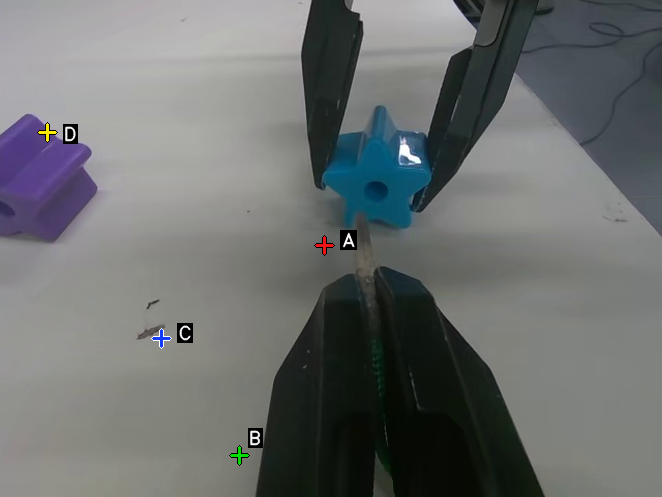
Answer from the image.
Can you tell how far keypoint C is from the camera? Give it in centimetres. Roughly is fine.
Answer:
approximately 11 cm
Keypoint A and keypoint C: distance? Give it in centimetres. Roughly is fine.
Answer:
approximately 6 cm
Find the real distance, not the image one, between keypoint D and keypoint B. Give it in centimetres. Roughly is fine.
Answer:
approximately 12 cm
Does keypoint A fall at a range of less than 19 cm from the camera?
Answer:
yes
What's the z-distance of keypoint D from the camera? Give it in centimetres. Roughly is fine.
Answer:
approximately 14 cm
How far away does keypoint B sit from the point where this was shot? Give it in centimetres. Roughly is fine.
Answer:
approximately 9 cm
